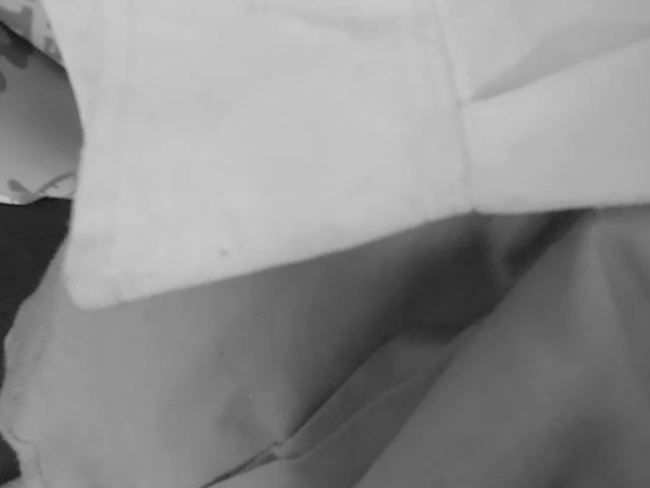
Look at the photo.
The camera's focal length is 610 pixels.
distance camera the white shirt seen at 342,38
~10 centimetres.
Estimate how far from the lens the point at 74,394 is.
~14 centimetres.
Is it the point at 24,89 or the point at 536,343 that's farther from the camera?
The point at 24,89.
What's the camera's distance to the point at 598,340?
~8 centimetres.
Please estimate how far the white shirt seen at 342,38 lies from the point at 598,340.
~6 centimetres.
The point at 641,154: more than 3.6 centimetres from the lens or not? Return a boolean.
True
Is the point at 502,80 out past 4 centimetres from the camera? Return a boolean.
True
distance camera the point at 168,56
~10 centimetres.
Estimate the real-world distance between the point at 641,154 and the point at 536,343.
~3 centimetres.
